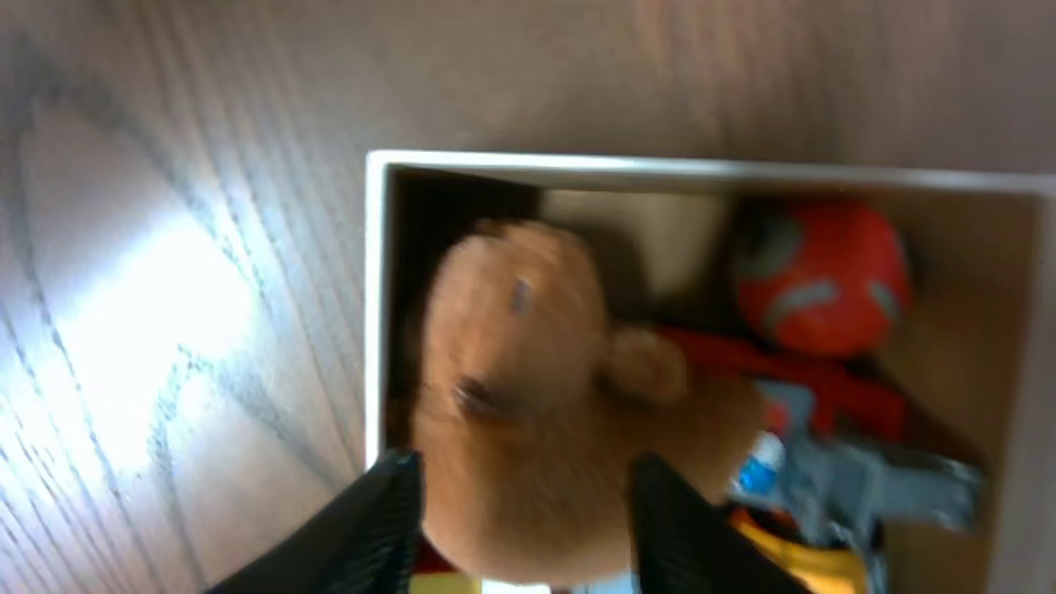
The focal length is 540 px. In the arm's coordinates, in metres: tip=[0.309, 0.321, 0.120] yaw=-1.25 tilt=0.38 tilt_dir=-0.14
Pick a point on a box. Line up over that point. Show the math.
Box: pixel (966, 355)
Spot straight below the gripper: (501, 435)
Error right in the image ≈ 0.149 m
Error up in the image ≈ 0.011 m
Image right, in the arm's axes = (cos(yaw), sin(yaw)) = (cos(-1.25), sin(-1.25)) = (0.315, -0.949)
Image up, in the arm's axes = (-sin(yaw), cos(yaw)) = (0.949, 0.315)
Move = error right × image right + error up × image up = 0.149 × (0.315, -0.949) + 0.011 × (0.949, 0.315) = (0.057, -0.138) m
Target = tip + move = (0.309, 0.321) + (0.057, -0.138) = (0.366, 0.183) m
Distance to move = √(0.057² + (-0.138)²) = 0.149 m
Lined up to begin with (within 0.02 m)? 0.149 ≥ 0.02, so no
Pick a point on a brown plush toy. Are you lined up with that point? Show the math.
Brown plush toy: pixel (558, 393)
Spot straight below the gripper: (501, 435)
Error right in the image ≈ 0.015 m
Error up in the image ≈ 0.008 m
Image right, in the arm's axes = (cos(yaw), sin(yaw)) = (cos(-1.25), sin(-1.25)) = (0.315, -0.949)
Image up, in the arm's axes = (-sin(yaw), cos(yaw)) = (0.949, 0.315)
Move = error right × image right + error up × image up = 0.015 × (0.315, -0.949) + 0.008 × (0.949, 0.315) = (0.012, -0.012) m
Target = tip + move = (0.309, 0.321) + (0.012, -0.012) = (0.321, 0.309) m
Distance to move = √(0.012² + (-0.012)²) = 0.017 m
Lined up (within 0.02 m)? 0.017 < 0.02, so yes
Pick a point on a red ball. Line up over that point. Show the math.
Red ball: pixel (819, 264)
Spot straight below the gripper: (501, 435)
Error right in the image ≈ 0.110 m
Error up in the image ≈ 0.038 m
Image right, in the arm's axes = (cos(yaw), sin(yaw)) = (cos(-1.25), sin(-1.25)) = (0.315, -0.949)
Image up, in the arm's axes = (-sin(yaw), cos(yaw)) = (0.949, 0.315)
Move = error right × image right + error up × image up = 0.110 × (0.315, -0.949) + 0.038 × (0.949, 0.315) = (0.071, -0.092) m
Target = tip + move = (0.309, 0.321) + (0.071, -0.092) = (0.380, 0.229) m
Distance to move = √(0.071² + (-0.092)²) = 0.116 m
Lined up to begin with (within 0.02 m)? 0.116 ≥ 0.02, so no
